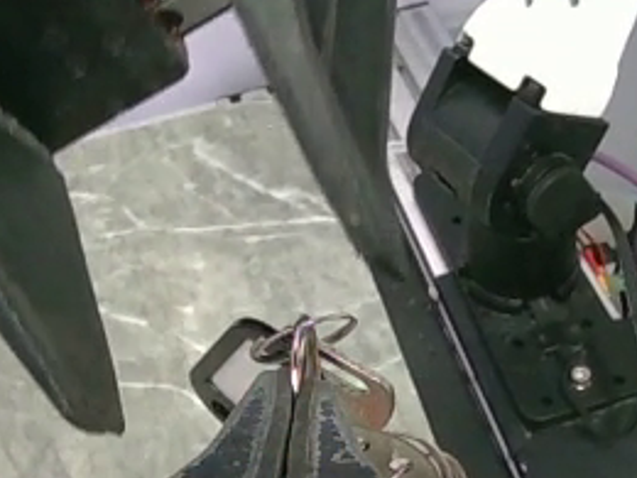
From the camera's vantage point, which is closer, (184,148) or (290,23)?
(290,23)

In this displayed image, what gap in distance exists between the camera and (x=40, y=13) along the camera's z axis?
197 mm

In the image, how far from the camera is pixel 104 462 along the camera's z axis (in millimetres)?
513

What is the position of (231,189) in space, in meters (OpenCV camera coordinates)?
(-0.058, -0.032, 0.652)

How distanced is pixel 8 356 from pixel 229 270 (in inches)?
5.56

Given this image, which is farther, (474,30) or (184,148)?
(184,148)

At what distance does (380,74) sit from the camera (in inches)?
7.63

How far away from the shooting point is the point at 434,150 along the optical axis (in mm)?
469

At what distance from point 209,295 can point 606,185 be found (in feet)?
0.848

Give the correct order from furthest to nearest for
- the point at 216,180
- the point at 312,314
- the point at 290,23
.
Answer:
the point at 216,180 → the point at 312,314 → the point at 290,23

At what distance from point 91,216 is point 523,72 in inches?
13.02

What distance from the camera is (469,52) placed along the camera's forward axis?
451 millimetres

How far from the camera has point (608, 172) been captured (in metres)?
0.611

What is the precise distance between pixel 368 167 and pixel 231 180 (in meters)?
0.503

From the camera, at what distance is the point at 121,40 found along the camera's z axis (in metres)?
0.208

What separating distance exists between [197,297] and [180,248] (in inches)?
1.78

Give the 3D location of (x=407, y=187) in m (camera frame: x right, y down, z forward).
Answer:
(0.058, -0.033, 0.627)

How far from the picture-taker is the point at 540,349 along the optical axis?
51.3cm

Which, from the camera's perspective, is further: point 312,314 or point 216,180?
point 216,180

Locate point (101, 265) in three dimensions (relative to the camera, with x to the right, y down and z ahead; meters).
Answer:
(-0.138, 0.018, 0.616)

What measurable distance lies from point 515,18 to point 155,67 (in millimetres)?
257

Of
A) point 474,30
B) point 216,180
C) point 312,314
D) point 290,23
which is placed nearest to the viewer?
point 290,23

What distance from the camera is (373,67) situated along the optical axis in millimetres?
194
